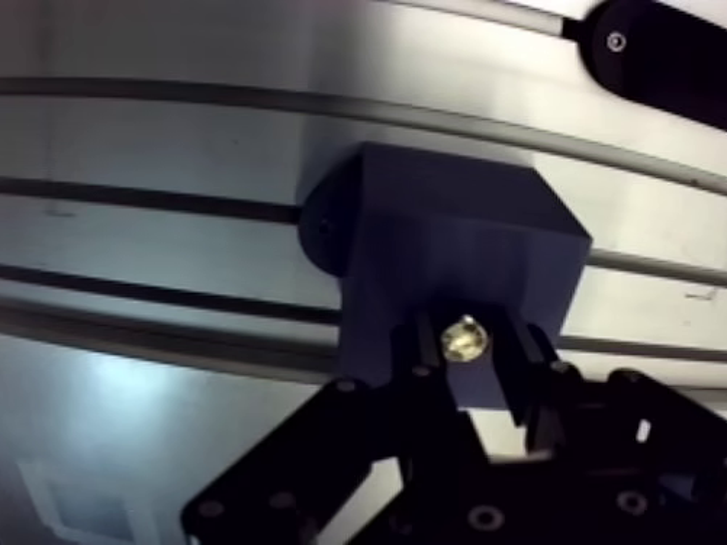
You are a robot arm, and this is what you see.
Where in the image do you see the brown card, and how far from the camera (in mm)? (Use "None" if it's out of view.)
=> None
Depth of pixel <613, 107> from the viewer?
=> Around 214 mm.
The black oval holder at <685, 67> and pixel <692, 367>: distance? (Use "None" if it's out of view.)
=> Around 180 mm.
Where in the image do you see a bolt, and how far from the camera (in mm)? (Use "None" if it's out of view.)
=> <463, 339>, 175 mm
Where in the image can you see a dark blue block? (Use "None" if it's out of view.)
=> <462, 239>
